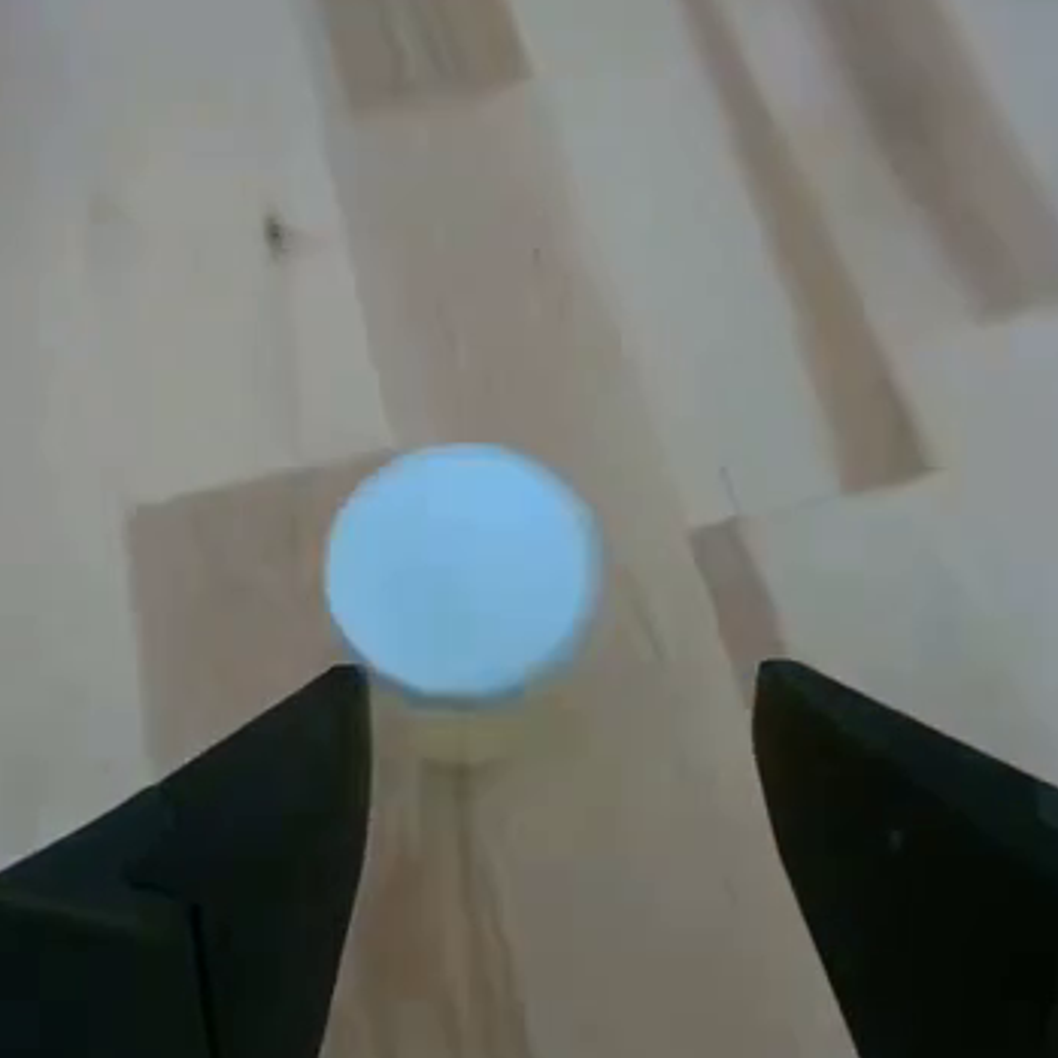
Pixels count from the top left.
Input: Planning a pinch grasp: is the bottle located at <462, 574> narrower than the 4.5 cm finger gap? True or false?
Output: true
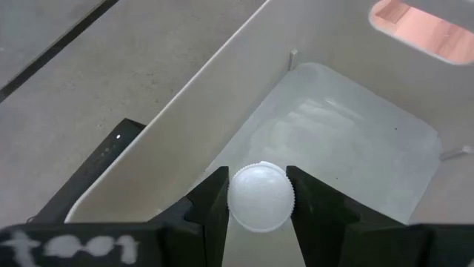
Input: Planning a pinch grasp: is the sixth bottle located at <261, 196> narrower than the 6 cm finger gap? True or false?
Output: true
